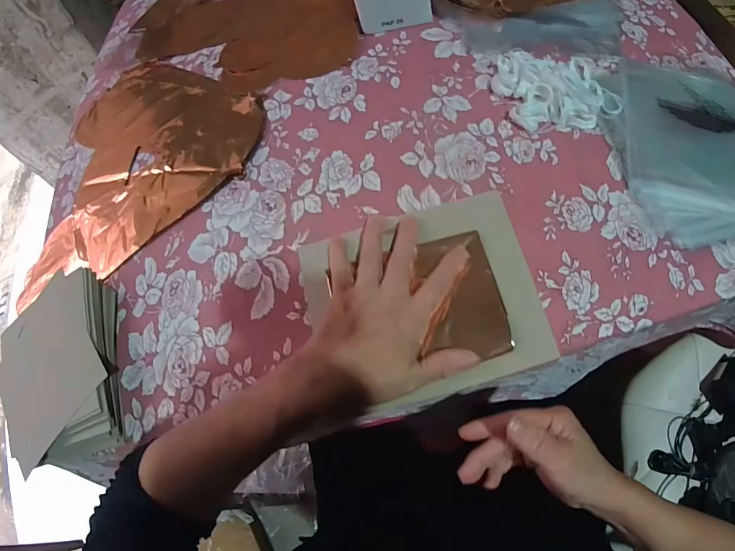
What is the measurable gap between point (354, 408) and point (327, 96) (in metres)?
0.342

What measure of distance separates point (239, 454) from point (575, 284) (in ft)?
0.971

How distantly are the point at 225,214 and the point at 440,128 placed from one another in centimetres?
23.7

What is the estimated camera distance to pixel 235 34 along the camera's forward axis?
1.900 ft

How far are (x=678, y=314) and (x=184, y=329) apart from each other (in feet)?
1.507

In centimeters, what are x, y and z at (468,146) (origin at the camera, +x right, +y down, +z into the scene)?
(9.6, -12.7, 41.4)

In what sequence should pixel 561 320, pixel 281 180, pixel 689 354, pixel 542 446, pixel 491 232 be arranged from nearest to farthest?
pixel 542 446 < pixel 561 320 < pixel 491 232 < pixel 281 180 < pixel 689 354

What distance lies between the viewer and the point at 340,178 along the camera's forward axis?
1.413ft

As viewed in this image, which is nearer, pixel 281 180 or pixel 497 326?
pixel 497 326

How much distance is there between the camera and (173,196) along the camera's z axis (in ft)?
1.528

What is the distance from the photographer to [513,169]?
0.396 metres

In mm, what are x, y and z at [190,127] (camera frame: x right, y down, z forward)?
(-227, -186, 506)

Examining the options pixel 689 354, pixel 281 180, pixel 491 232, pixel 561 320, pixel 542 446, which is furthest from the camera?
pixel 689 354

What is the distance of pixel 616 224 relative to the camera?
0.354 m

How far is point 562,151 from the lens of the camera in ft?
1.288

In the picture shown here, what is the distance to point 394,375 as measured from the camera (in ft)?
1.033

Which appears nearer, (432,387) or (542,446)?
(542,446)

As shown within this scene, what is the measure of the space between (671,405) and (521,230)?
461 mm

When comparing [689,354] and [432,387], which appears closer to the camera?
[432,387]

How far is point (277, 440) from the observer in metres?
0.302

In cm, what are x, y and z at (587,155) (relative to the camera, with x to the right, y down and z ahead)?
(21.2, -12.2, 38.6)

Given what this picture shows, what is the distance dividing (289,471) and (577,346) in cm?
93.2

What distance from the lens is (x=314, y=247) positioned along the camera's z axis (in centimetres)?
40.9
